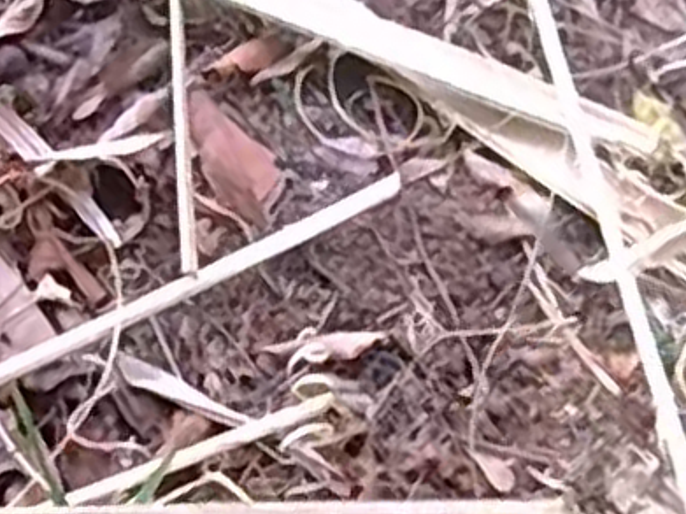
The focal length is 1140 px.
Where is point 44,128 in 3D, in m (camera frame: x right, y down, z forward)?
(-0.193, -0.083, 0.727)

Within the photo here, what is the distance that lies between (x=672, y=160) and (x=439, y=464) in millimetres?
232

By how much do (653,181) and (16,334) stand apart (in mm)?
375

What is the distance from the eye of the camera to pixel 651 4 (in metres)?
0.76

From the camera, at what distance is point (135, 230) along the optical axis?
671 mm

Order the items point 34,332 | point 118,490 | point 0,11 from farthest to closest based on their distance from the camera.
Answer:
point 0,11 > point 34,332 > point 118,490

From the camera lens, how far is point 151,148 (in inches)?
27.62

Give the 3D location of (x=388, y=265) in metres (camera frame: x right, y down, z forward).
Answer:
(0.026, 0.005, 0.651)

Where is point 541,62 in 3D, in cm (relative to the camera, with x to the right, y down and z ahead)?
(12.6, -12.4, 72.8)

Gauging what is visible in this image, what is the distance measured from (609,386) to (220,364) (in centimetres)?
21.1

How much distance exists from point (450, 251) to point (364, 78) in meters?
0.14

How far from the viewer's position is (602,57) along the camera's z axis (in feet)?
2.44

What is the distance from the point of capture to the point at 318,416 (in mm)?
586

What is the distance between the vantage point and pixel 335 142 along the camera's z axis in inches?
27.97

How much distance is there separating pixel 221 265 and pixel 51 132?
172 mm

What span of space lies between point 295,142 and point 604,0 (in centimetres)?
23.3

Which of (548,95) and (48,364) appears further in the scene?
(548,95)

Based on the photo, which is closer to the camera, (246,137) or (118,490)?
(118,490)

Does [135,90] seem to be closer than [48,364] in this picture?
No

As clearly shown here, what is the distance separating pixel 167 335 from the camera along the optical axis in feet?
2.10

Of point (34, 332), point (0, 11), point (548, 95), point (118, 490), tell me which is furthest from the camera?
point (0, 11)

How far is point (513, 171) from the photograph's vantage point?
0.68 metres

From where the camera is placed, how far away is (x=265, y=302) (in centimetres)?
64.2
